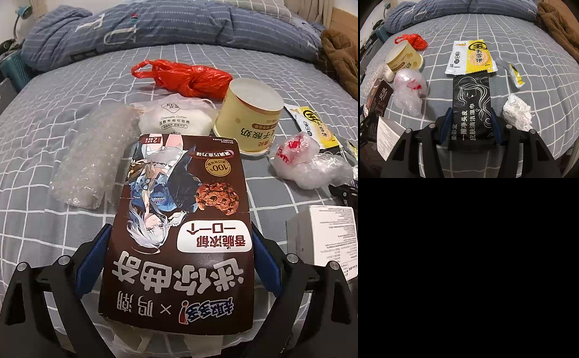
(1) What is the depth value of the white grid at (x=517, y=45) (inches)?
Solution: ~7.6 inches
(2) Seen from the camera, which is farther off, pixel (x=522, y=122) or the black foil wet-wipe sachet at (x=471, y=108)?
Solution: the black foil wet-wipe sachet at (x=471, y=108)
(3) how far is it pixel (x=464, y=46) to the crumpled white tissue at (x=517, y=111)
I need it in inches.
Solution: ~6.6 inches
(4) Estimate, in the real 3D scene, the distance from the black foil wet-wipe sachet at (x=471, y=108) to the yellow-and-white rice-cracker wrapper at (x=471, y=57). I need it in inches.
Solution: ~3.7 inches
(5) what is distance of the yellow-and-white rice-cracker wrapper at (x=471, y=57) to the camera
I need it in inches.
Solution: ~6.1 inches
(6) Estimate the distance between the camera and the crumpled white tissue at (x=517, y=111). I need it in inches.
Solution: ~3.4 inches
